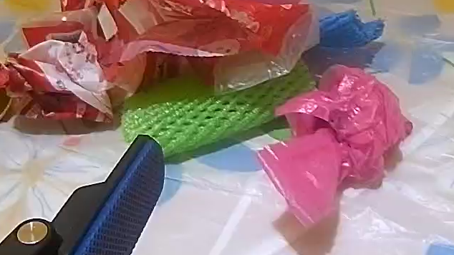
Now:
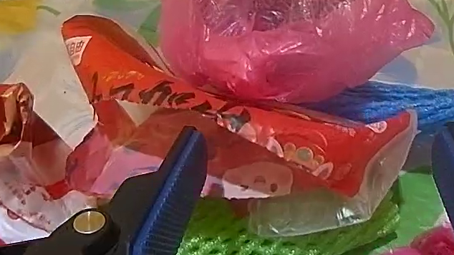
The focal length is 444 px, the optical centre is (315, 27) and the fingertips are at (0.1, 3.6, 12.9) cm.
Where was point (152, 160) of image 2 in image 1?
[153, 42]
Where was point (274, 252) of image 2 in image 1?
[230, 108]
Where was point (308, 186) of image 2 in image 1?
[249, 49]
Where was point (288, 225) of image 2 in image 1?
[239, 82]
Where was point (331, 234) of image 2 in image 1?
[266, 89]
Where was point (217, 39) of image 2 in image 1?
out of view
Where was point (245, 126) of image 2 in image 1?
[208, 0]
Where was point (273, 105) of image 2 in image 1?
out of view
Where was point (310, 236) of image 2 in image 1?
[253, 92]
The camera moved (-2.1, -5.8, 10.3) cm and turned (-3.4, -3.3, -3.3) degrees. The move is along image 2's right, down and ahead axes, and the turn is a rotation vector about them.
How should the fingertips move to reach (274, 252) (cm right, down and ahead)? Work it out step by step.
Match in image 1: (230, 108)
Lens distortion: too large to triangulate
Estimated depth ≈ 15.7 cm
Right of the camera ≈ -1.6 cm
Down from the camera ≈ 8.8 cm
Offset = (right, down, depth) − fingertips = (-1.6, 8.8, 15.7) − (0.1, 3.6, 12.9) = (-1.7, 5.2, 2.8) cm
Between the fingers? no
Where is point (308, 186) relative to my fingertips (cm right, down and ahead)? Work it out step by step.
Match in image 1: (249, 49)
Lens distortion: small
With the camera's turn undone = (249, 49) rotated by (3.4, 3.3, 3.3) degrees = (275, 20)
Parallax in y = 20 − 186 = -166 px
Pixels from centre = 20 − 27 = -7 px
Depth = (focal length × move down − pixels from centre × move ahead) / parallax = (444 × (-5.8) − (-7) × 10.3) / (-166) = (-2575.2 − (-72.1)) / (-166) = -2503.1 / (-166) = 15.1 cm
Right of the camera ≈ -0.2 cm
Down from the camera ≈ 5.7 cm
Offset = (right, down, depth) − fingertips = (-0.2, 5.7, 15.1) − (0.1, 3.6, 12.9) = (-0.3, 2.1, 2.2) cm
Between the fingers? no
